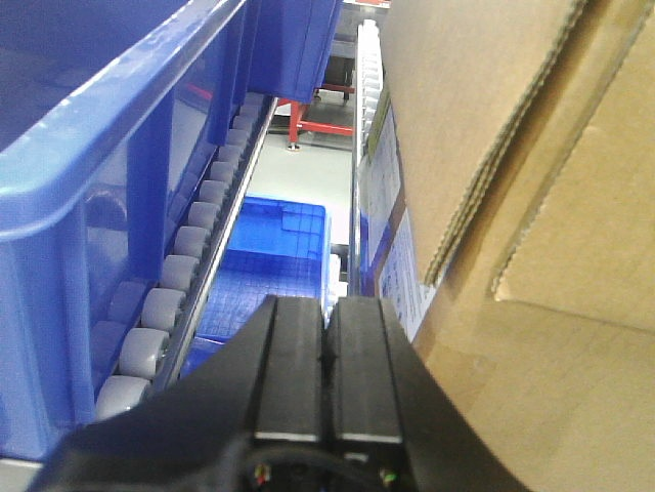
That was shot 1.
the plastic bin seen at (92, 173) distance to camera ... 0.161 meters
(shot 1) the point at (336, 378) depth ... 0.082 meters
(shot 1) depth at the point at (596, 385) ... 0.187 meters
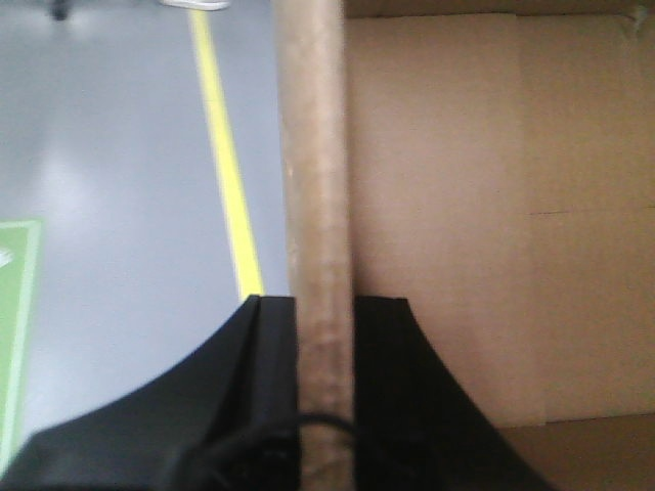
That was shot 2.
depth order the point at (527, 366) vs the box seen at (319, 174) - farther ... the point at (527, 366)
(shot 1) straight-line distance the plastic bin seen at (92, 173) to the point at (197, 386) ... 0.109 meters
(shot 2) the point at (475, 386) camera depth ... 0.306 meters
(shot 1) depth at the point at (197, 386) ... 0.074 meters
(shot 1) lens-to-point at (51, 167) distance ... 0.143 meters
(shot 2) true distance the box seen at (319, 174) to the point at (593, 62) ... 0.310 meters
